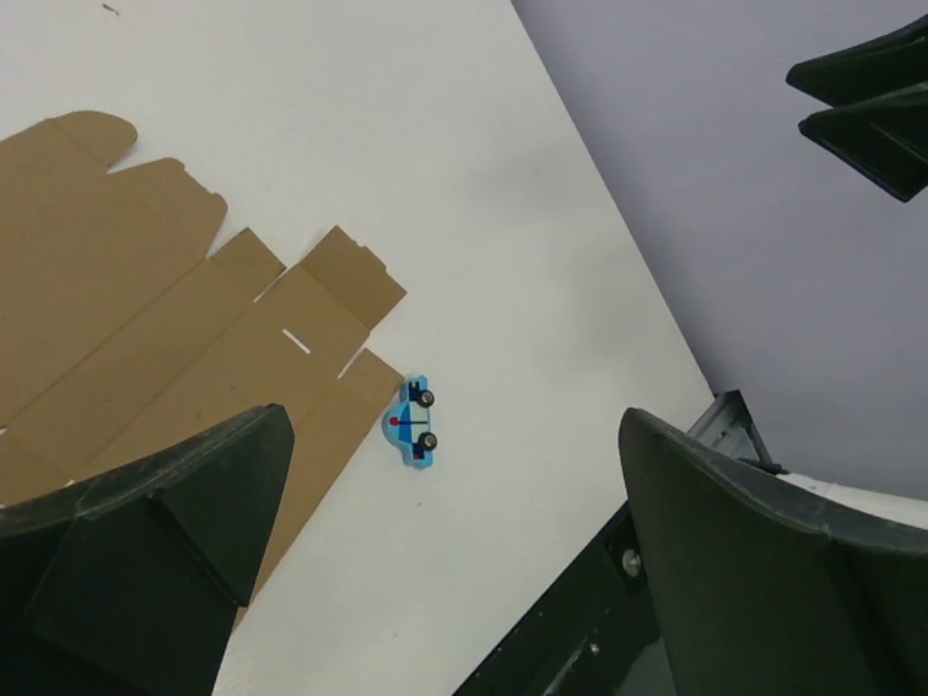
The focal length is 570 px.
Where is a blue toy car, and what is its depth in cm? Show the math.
Position in the image: (408, 421)
Opposite edges: (406, 380), (412, 466)
Size in the image = √((412 - 406)² + (466 - 380)²) = 86 px
True size ≈ 7.6 cm
Depth = focal length × true size / size in the image = 570 × 7.6 / 86 = 50.4 cm
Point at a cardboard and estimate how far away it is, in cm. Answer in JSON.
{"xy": [139, 341], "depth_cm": 39.9}
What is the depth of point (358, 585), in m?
0.444
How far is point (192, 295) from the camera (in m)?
0.432
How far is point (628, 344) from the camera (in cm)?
75.9
